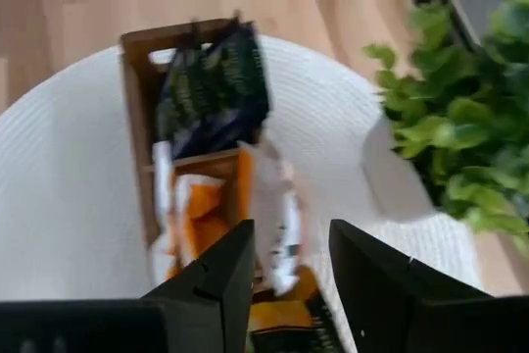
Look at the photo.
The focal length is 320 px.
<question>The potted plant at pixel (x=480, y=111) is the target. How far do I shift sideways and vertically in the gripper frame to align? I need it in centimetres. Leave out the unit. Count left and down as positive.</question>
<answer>-6.1, -3.9</answer>
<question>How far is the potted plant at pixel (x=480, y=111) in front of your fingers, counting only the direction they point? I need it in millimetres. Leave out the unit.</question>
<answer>12</answer>
